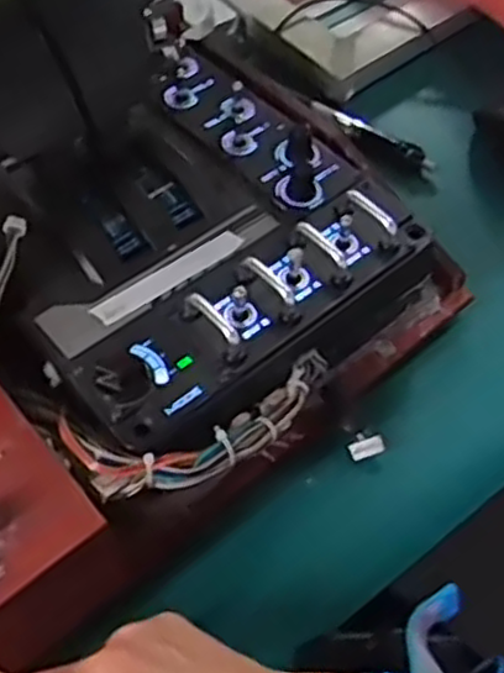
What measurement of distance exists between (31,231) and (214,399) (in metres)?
0.124

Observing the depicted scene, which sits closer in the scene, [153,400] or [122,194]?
[153,400]

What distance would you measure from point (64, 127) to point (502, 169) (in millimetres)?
262

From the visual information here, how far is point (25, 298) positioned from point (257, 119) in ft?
0.526

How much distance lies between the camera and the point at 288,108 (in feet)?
1.488

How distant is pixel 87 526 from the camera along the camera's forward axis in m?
0.307

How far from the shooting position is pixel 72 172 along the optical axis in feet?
1.282

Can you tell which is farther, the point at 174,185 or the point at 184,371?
the point at 174,185

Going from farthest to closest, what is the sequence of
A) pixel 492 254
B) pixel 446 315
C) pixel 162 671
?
pixel 492 254 > pixel 446 315 > pixel 162 671

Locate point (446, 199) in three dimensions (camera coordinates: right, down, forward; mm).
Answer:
(117, -83, 501)

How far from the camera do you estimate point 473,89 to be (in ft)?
1.831

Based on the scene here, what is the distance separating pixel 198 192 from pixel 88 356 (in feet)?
0.348

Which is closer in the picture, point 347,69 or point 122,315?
point 122,315

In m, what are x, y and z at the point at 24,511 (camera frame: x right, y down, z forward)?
(-0.084, 0.064, 0.305)

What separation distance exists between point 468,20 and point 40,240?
34.2 centimetres

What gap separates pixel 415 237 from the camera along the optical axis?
397 millimetres

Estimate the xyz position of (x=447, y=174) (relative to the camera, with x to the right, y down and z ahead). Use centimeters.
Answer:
(12.1, -10.1, 51.2)

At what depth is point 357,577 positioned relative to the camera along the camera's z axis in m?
0.408

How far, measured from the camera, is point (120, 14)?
1.278 ft

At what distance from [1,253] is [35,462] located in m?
0.111

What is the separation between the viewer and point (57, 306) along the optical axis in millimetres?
363

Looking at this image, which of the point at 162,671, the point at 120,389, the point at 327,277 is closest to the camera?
the point at 162,671

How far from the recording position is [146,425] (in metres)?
0.333
